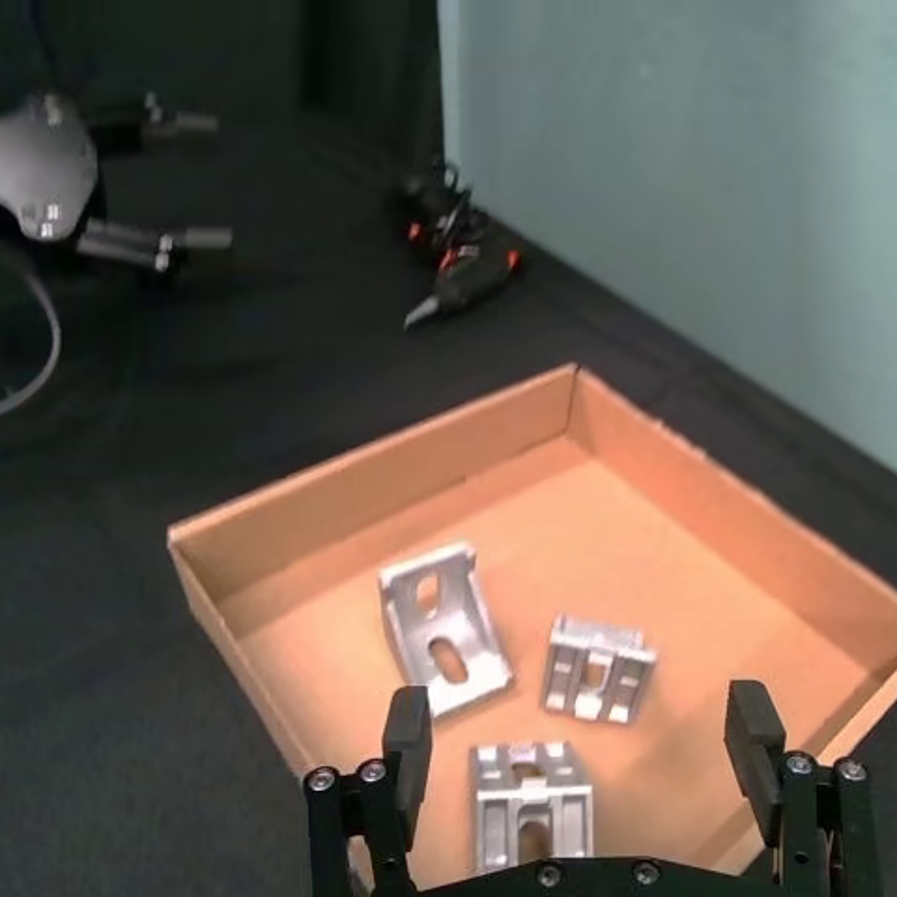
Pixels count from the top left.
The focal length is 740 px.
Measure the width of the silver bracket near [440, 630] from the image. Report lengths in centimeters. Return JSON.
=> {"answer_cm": 3.6}
